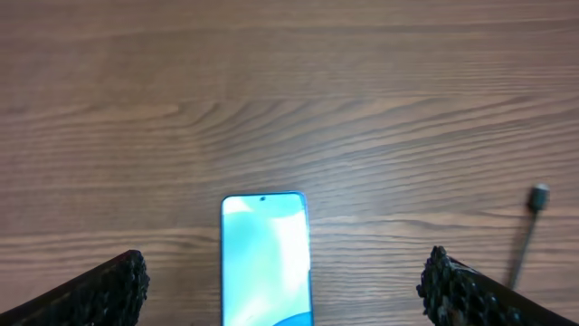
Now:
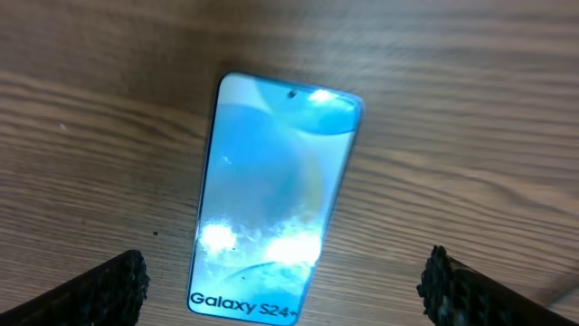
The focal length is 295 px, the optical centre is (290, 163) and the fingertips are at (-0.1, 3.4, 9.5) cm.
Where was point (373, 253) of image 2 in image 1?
[355, 297]
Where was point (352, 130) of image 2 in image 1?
[302, 209]
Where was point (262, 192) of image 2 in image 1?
[261, 266]
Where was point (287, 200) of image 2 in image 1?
[277, 267]
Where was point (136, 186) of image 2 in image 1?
[178, 288]
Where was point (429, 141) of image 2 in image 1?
[353, 205]
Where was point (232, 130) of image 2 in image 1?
[233, 229]
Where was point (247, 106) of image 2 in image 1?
[239, 212]
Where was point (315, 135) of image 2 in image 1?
[282, 218]
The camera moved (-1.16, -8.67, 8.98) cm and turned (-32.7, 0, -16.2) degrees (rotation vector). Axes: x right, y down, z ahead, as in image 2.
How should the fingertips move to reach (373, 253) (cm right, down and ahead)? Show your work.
In image 1: (355, 297)
Lens distortion: small
Corrected for the turn = (355, 297) rotated by (32.7, 0, 16.2) degrees = (335, 134)
Disparity in y = 134 - 253 = -119 px
Pixels from centre = 134 - 163 = -29 px
Depth = (focal length * move down - pixels from centre * move ahead) / disparity = (295 * (-8.67) - (-29) * 8.98) / (-119) = (-2557.65 - (-260.42)) / (-119) = -2297.23 / (-119) = 19.3 cm
Right of the camera = (x - centre x) * depth / focal length = (373 - 290) * 19.3 / 295 = 5.4 cm
Down from the camera = (y - centre y) * depth / focal length = (253 - 163) * 19.3 / 295 = 5.9 cm
Offset = (right, down, depth) - fingertips = (5.4, 5.9, 19.3) - (-0.1, 3.4, 9.5) = (5.5, 2.5, 9.8) cm
Would the fingertips close on that exact spot? no
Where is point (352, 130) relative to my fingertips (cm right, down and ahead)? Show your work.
In image 1: (302, 209)
Lens distortion: small
Corrected for the turn = (302, 209) rotated by (32.7, 0, 16.2) degrees = (314, 37)
Disparity in y = 37 - 130 = -93 px
Pixels from centre = 37 - 163 = -126 px
Depth = (focal length * move down - pixels from centre * move ahead) / disparity = (295 * (-8.67) - (-126) * 8.98) / (-93) = (-2557.65 - (-1131.48)) / (-93) = -1426.17 / (-93) = 15.3 cm
Right of the camera = (x - centre x) * depth / focal length = (352 - 290) * 15.3 / 295 = 3.2 cm
Down from the camera = (y - centre y) * depth / focal length = (130 - 163) * 15.3 / 295 = -1.7 cm
Offset = (right, down, depth) - fingertips = (3.2, -1.7, 15.3) - (-0.1, 3.4, 9.5) = (3.3, -5.1, 5.8) cm
Would the fingertips close on that exact spot? no
